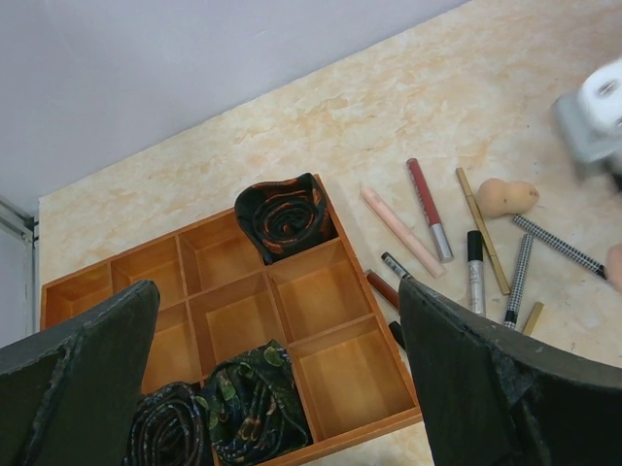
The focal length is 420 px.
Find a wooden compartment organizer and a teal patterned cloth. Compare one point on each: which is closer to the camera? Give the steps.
Wooden compartment organizer: pixel (239, 303), depth ≈ 45.6 cm
Teal patterned cloth: pixel (247, 398), depth ≈ 34.1 cm
Depths: 34.1 < 45.6
Closer to the camera: teal patterned cloth
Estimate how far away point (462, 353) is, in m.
0.096
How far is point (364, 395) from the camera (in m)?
0.377
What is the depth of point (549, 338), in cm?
36.6
